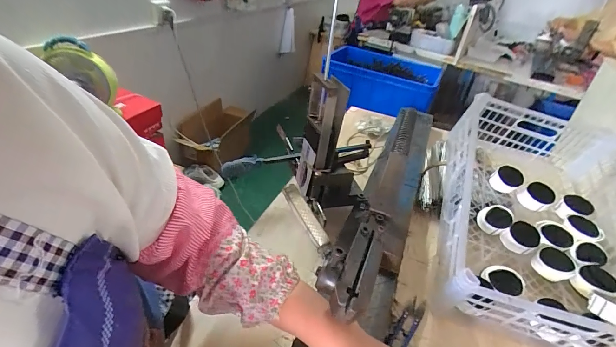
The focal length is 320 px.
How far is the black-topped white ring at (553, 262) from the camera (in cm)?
51.3
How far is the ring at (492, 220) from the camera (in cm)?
55.6
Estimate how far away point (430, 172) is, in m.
0.64
